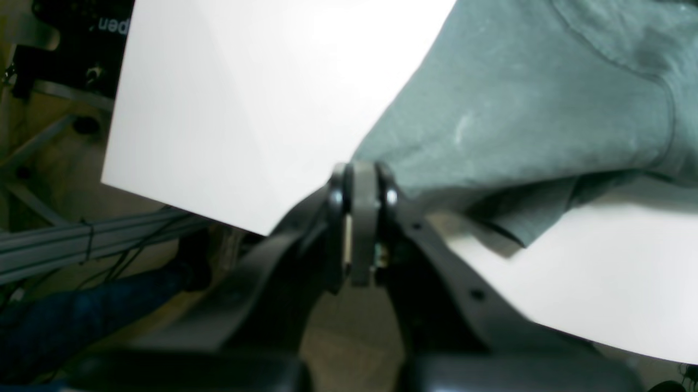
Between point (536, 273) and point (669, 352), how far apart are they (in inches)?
3.90

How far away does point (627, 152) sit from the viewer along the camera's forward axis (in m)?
0.160

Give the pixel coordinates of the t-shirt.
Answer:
(518,109)

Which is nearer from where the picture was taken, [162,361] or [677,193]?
[162,361]

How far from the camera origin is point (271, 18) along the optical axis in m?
0.218

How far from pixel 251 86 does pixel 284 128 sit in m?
0.041

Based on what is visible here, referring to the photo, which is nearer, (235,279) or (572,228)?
(235,279)

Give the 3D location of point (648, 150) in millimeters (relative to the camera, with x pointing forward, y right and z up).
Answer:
(158, 159, 26)

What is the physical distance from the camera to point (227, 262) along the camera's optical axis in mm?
1040

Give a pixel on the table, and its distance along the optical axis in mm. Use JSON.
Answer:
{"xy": [245, 109], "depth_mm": 224}

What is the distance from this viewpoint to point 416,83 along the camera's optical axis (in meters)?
0.179

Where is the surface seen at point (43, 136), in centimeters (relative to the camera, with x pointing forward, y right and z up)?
(110.6, -118.5, 23.9)

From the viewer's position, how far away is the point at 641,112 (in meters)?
0.158

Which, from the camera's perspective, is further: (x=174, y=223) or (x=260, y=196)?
(x=174, y=223)

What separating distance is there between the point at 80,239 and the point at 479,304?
651 millimetres

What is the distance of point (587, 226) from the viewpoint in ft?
0.630

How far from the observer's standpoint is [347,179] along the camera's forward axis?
10.7cm

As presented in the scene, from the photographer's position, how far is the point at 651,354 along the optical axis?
19.2cm

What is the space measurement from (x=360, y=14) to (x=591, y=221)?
0.684 feet
